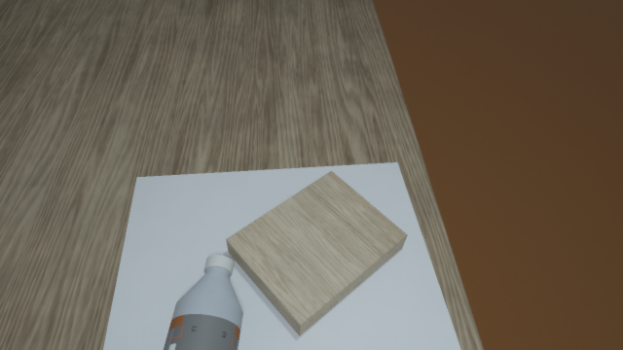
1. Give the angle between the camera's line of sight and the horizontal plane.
49 degrees
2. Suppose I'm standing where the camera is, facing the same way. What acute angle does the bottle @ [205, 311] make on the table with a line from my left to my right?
87 degrees
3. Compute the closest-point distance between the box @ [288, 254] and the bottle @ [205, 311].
11 mm
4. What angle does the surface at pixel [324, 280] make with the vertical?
90 degrees
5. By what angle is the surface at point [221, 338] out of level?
40 degrees
